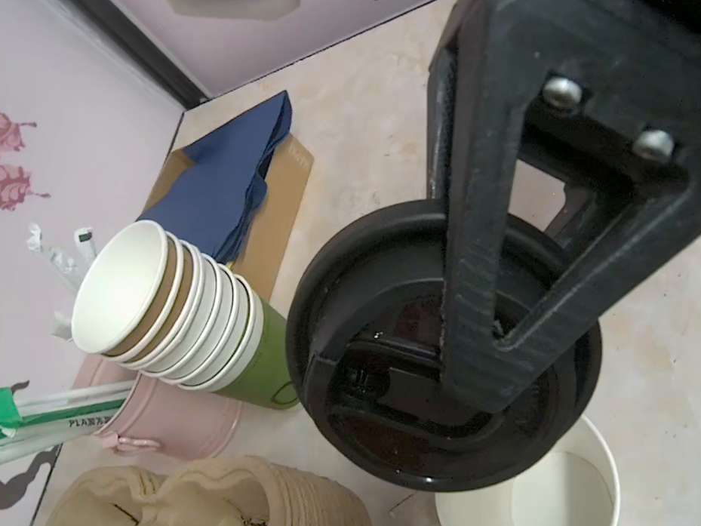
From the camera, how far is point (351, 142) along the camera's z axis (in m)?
0.581

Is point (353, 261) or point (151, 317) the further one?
point (151, 317)

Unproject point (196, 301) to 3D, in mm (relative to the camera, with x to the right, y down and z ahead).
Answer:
(-98, 24, 332)

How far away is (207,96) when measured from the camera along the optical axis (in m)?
0.940

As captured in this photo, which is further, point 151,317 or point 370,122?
point 370,122

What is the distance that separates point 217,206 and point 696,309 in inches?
16.72

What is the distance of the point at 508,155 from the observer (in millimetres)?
101

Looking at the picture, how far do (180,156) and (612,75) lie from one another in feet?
2.167

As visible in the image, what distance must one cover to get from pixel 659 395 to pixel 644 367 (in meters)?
0.019

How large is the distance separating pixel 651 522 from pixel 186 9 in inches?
12.75

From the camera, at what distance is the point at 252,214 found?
513 mm

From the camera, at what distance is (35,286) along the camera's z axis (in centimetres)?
69.8

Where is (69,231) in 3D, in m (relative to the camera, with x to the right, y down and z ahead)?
(-0.399, -0.041, 0.746)

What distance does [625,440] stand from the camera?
0.301m

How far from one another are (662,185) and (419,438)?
8.7 centimetres

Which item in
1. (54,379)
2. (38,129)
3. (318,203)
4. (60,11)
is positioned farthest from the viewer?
(60,11)

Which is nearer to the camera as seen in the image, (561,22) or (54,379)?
(561,22)

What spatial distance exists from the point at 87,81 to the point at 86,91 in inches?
0.66

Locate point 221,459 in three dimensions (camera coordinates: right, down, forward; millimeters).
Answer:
(-75, 108, 296)

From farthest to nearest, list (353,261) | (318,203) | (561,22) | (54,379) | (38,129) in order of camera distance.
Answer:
(38,129)
(54,379)
(318,203)
(353,261)
(561,22)

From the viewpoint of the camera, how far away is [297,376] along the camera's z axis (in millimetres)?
145

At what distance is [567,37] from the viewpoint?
0.093m

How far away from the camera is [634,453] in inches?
11.62
